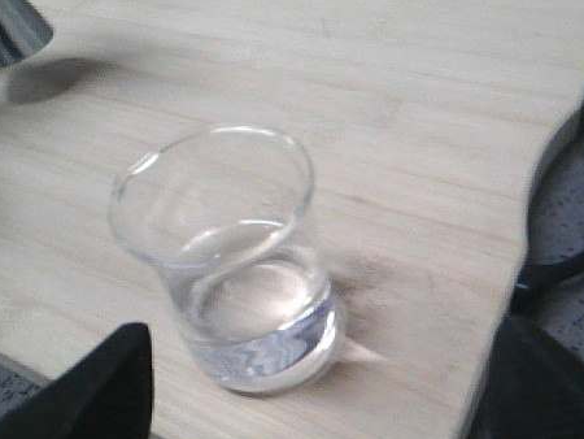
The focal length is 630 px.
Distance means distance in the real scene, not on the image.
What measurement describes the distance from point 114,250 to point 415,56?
0.153 meters

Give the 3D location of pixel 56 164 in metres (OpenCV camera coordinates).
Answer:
(-0.097, -0.023, 0.270)

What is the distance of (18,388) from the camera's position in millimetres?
217

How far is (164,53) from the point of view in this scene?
0.318m

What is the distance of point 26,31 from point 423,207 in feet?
0.638

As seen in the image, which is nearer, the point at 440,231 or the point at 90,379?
the point at 90,379

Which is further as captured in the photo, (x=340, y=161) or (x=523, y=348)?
(x=340, y=161)

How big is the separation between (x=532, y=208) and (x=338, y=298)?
8.7cm

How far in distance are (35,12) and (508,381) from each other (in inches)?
10.67

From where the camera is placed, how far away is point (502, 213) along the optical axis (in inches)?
8.20

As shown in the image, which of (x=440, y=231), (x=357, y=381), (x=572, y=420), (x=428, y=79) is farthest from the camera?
(x=428, y=79)

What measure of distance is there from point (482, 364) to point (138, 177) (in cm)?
10.5

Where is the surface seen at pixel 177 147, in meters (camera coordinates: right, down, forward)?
(-0.031, -0.019, 0.172)

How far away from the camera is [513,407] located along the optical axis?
102 mm

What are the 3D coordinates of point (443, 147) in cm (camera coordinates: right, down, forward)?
(5.7, -2.7, 23.5)

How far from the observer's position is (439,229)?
0.685 ft

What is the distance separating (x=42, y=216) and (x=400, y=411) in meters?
0.156

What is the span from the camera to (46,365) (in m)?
0.200

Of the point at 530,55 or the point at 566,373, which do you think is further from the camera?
the point at 530,55

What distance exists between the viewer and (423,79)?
0.266 m

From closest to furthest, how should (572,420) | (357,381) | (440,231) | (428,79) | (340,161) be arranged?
(572,420), (357,381), (440,231), (340,161), (428,79)

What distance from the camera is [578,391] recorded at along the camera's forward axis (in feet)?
0.285

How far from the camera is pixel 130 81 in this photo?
1.001 ft
